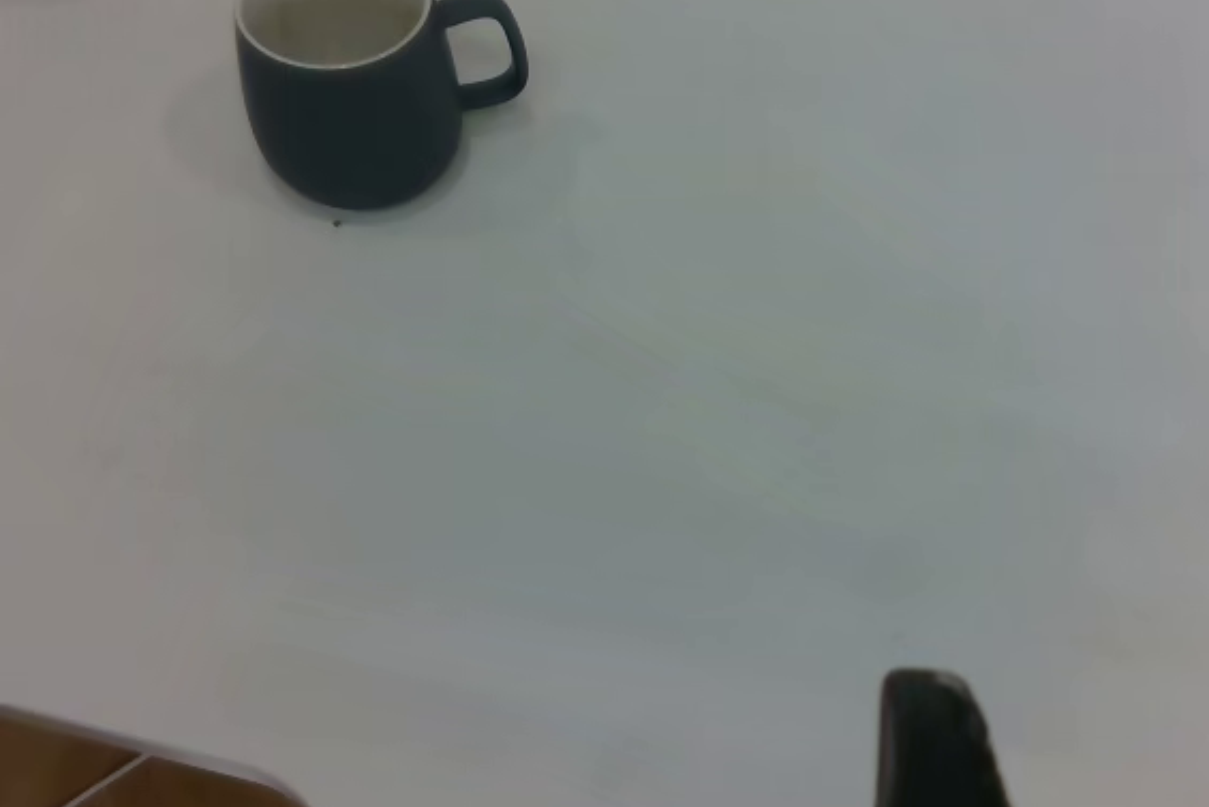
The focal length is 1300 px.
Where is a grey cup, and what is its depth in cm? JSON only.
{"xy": [343, 116], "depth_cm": 54.1}
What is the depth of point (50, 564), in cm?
50.1
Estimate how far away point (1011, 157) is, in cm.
62.6
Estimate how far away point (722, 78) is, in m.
0.646
